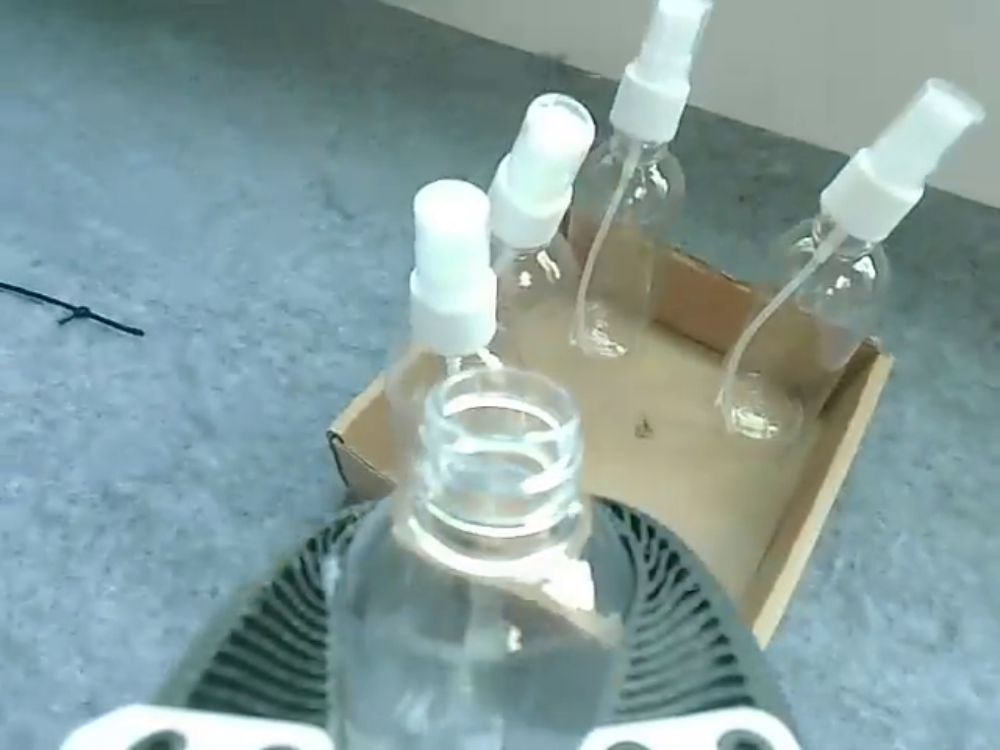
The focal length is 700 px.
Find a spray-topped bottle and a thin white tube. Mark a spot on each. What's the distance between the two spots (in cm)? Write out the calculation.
Spray-topped bottle: at (824, 285), depth: about 22.7 cm
Thin white tube: at (838, 235), depth: about 21.3 cm
Offset in the image plane: about 1.3 cm
Depth offset = 22.7 - 21.3 = 1.4 cm
Distance = sqrt(offset in the image plane^2 + depth offset^2) = sqrt(1.3^2 + 1.4^2) = 1.9 cm
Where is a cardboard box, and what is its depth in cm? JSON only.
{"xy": [744, 500], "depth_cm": 27.2}
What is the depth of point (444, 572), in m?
0.096
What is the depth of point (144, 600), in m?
0.244
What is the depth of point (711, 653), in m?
0.084
